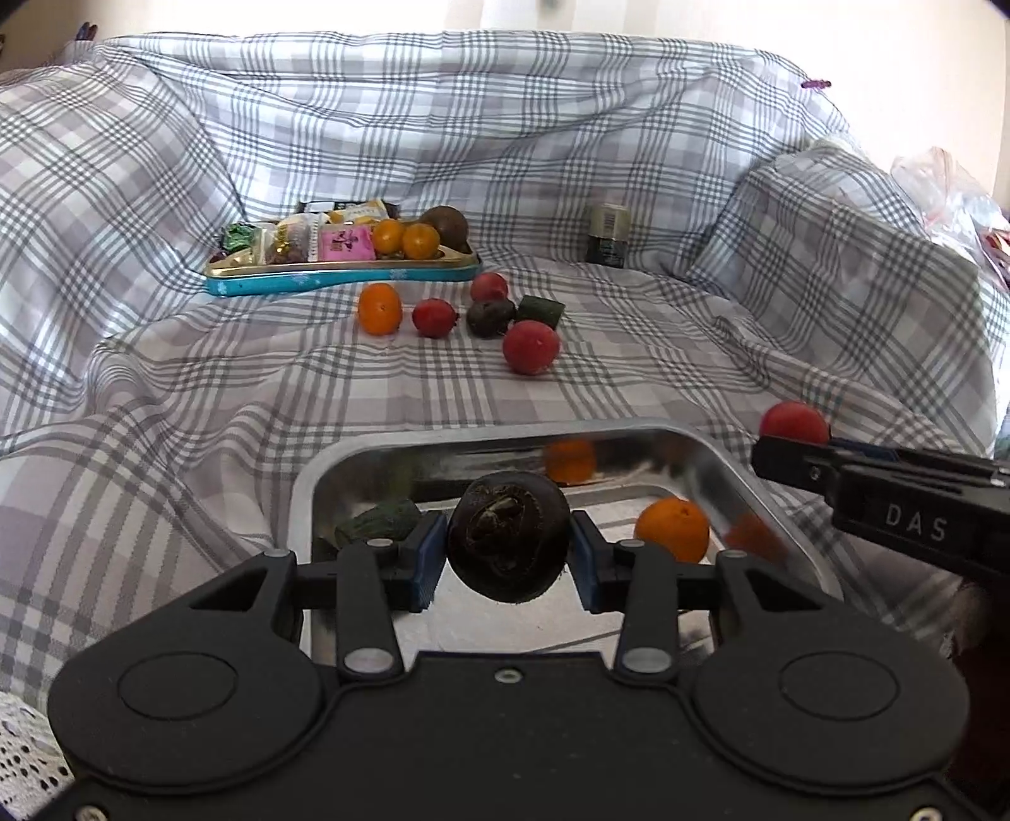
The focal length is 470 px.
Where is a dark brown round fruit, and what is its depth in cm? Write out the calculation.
Pixel: (508, 536)
Opposite edges: (501, 602), (516, 471)
Size in the image = √((516 − 501)² + (602 − 471)²) = 132 px
True size ≈ 4.0 cm
Distance from the camera = focal length × true size / size in the image = 470 × 4.0 / 132 = 14.2 cm
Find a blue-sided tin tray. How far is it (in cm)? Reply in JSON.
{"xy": [341, 279], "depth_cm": 43.2}
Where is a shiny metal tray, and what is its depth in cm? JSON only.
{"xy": [303, 498], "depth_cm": 20.7}
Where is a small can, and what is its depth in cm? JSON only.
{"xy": [607, 234], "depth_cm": 59.8}
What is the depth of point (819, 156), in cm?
46.5
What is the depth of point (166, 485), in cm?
13.7
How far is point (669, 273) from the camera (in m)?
0.651
